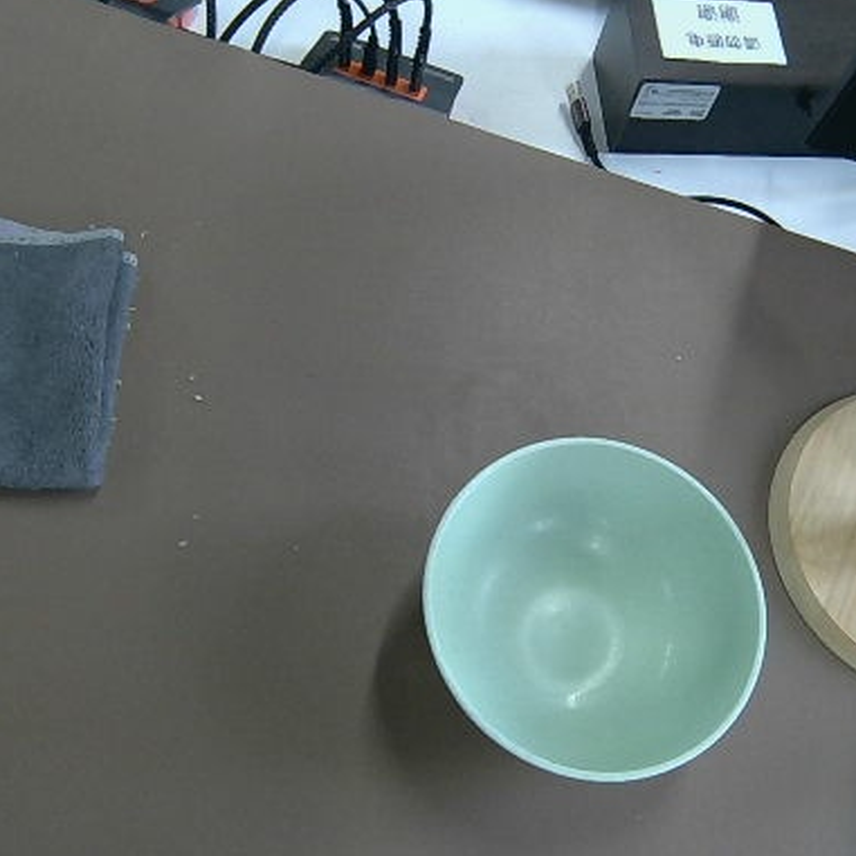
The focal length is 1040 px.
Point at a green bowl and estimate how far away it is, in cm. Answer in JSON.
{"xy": [594, 598], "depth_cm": 44.3}
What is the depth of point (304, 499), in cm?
45.1
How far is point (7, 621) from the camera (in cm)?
41.3
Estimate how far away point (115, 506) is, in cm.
43.6
